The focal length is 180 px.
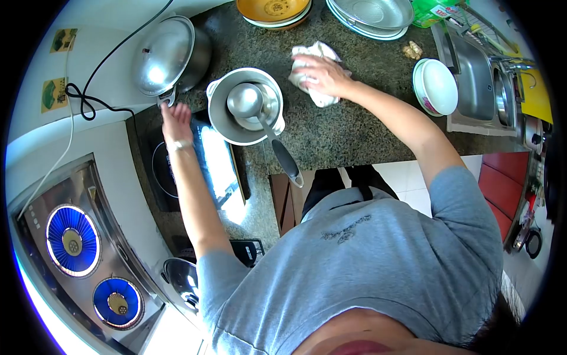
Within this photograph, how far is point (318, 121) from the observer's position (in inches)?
18.24

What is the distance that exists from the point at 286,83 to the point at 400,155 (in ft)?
1.31

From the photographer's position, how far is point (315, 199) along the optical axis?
64.0cm

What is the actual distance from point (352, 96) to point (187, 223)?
1.461 feet

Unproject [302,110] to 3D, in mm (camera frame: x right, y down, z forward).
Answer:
(50, -181, 456)

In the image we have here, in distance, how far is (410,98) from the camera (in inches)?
15.77

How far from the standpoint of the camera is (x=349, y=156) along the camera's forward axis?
0.49 m

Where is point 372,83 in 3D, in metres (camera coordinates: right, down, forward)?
(0.245, -0.262, 0.406)

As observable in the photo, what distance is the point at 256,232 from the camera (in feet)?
2.02

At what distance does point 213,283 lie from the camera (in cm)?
22.9

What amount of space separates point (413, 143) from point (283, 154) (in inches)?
9.75

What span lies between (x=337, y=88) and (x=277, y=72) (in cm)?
17.4

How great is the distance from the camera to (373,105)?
12.48 inches

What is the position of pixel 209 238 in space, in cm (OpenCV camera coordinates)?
(-15.0, 12.1, 33.1)

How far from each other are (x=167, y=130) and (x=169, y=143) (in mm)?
29

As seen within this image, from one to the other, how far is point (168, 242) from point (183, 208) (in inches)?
21.90

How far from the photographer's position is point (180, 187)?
33.1 centimetres

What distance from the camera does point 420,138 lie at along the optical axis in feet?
0.81
